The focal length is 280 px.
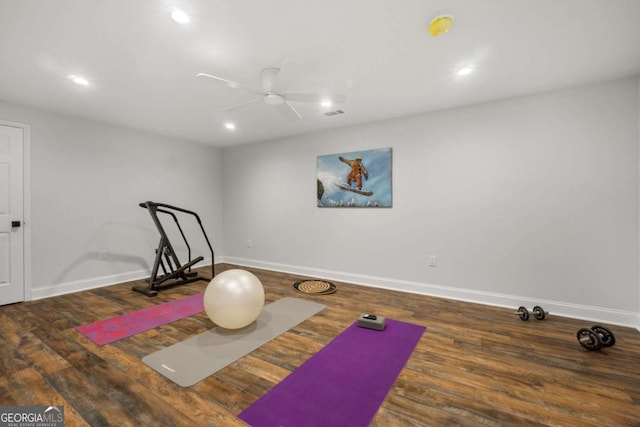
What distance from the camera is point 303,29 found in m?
2.03

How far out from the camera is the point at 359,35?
2.10m

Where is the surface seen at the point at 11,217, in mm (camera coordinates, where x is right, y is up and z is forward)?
(-3798, -49, 3439)

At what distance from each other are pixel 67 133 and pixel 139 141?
3.00 feet

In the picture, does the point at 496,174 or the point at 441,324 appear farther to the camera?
the point at 496,174

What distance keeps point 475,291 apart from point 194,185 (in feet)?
16.7

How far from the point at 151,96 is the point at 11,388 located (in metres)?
2.86

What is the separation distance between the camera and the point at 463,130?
11.7 ft

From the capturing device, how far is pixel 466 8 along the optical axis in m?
1.82

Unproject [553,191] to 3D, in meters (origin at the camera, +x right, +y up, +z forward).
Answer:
(2.57, 0.24, 3.07)

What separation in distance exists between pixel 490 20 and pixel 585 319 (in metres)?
3.08

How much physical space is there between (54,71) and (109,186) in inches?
80.7

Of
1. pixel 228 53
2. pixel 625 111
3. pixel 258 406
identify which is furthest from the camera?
pixel 625 111

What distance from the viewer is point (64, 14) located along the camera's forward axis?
1.86m

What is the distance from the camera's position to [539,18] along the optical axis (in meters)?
1.92

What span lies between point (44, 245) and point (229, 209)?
2.87m

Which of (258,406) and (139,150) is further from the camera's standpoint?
(139,150)

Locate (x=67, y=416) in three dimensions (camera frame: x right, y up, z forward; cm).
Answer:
(-141, -113, 155)

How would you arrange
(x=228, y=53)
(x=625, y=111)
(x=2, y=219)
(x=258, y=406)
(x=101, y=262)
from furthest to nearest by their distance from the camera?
(x=101, y=262) > (x=2, y=219) > (x=625, y=111) > (x=228, y=53) > (x=258, y=406)

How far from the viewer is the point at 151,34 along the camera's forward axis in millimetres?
2084

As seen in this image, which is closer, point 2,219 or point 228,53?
point 228,53

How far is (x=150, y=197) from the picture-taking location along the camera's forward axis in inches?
189

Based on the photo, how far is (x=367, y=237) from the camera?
14.1 ft
